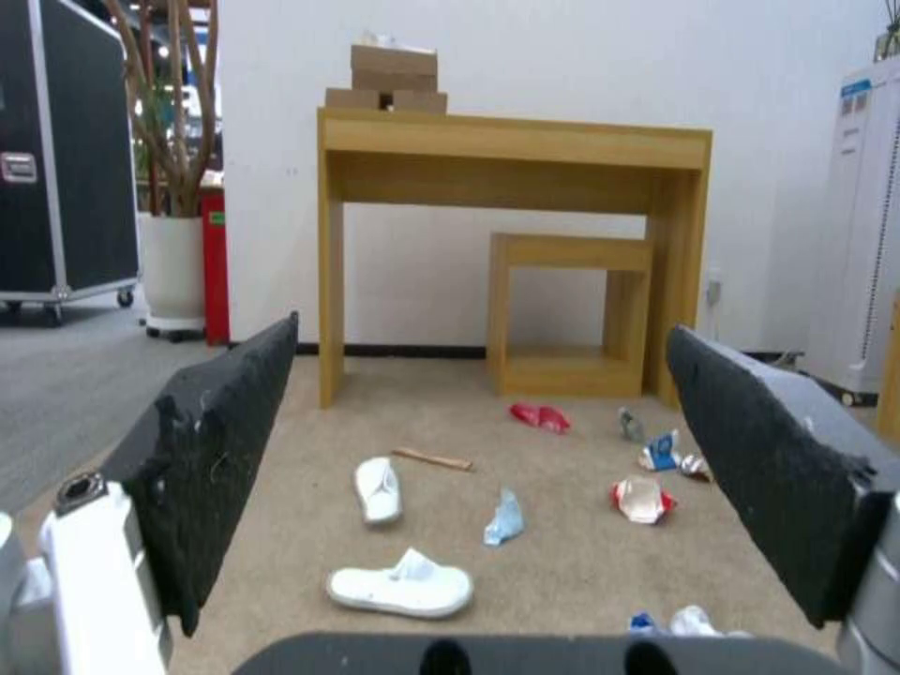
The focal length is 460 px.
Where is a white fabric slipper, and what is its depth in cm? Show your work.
Pixel: (423, 589)
Endpoints: (335, 571), (472, 591)
Apparent span = √((472 - 335)² + (591 - 571)²) = 138 px
Physical span ≈ 25.7 cm
Distance = focal length × physical span / apparent span = 460 × 25.7 / 138 = 85.7 cm
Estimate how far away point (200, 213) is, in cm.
237.3
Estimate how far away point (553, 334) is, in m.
2.27
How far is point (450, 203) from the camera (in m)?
1.90
